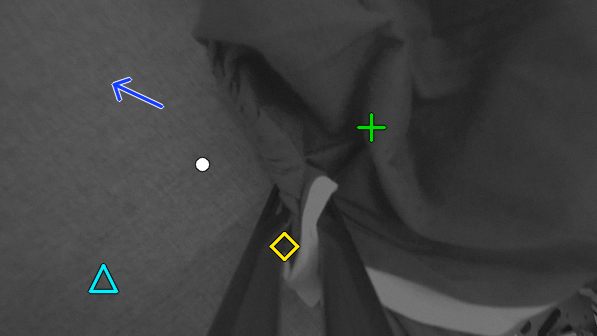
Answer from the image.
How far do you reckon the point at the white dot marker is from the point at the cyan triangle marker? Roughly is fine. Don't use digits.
five centimetres
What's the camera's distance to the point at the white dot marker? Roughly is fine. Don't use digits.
nine centimetres
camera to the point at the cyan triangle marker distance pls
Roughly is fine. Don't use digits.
nine centimetres
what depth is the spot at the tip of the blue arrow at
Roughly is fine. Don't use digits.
nine centimetres
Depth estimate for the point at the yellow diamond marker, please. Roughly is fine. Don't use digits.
eight centimetres
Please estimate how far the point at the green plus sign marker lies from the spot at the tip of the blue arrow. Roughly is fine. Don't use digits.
nine centimetres
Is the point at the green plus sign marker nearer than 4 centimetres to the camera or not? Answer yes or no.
no
